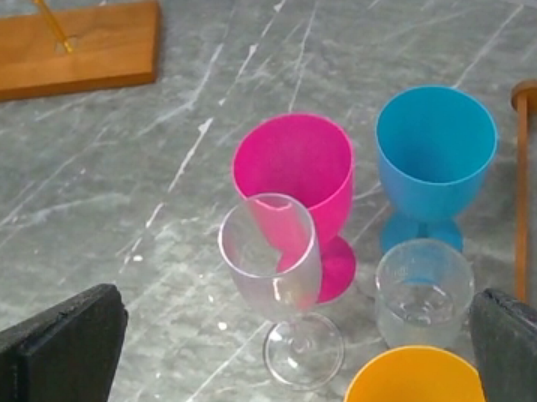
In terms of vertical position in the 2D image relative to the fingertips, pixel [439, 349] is further down.
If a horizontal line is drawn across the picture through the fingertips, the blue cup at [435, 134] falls above it.
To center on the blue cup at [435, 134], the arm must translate right.
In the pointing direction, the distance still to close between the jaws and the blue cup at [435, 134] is 26.1 cm.
